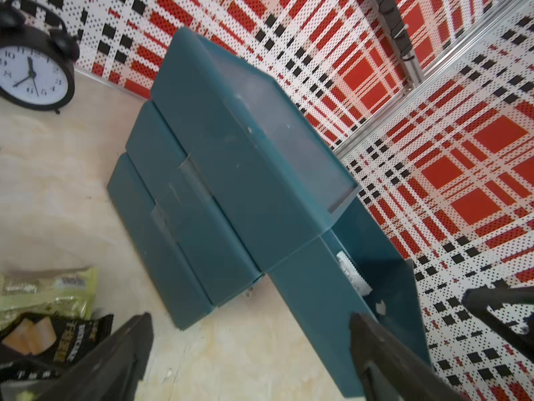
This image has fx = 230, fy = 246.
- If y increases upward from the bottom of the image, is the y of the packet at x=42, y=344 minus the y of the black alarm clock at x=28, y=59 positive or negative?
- Negative
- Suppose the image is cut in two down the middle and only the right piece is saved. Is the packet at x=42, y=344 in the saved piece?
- No
